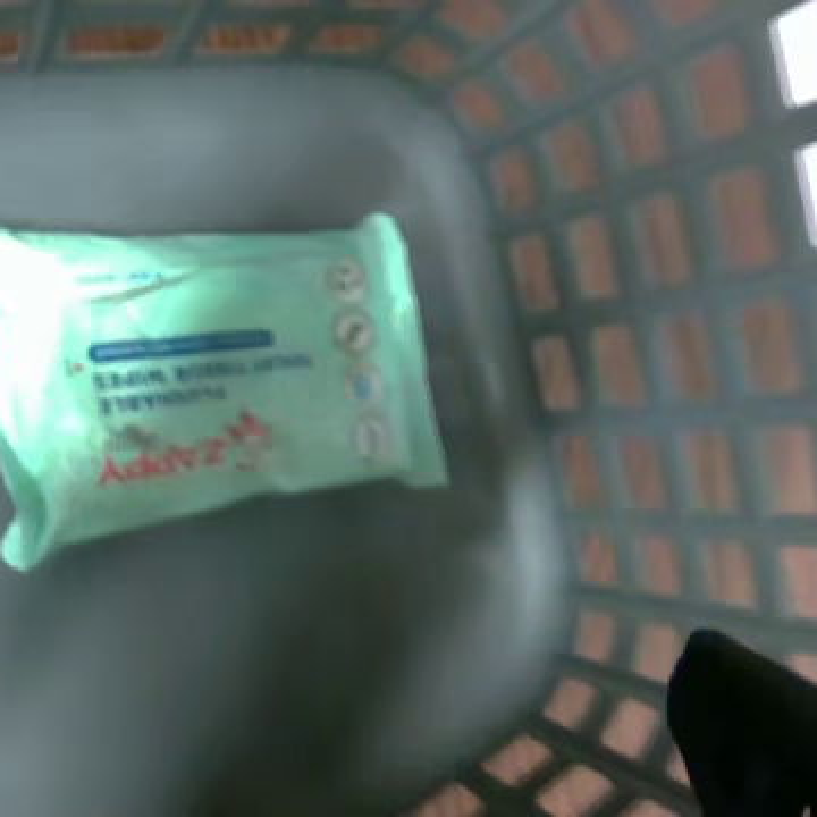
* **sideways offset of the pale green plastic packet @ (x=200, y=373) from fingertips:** 0.028 meters left
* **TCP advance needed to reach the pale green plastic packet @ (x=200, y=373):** 0.101 meters
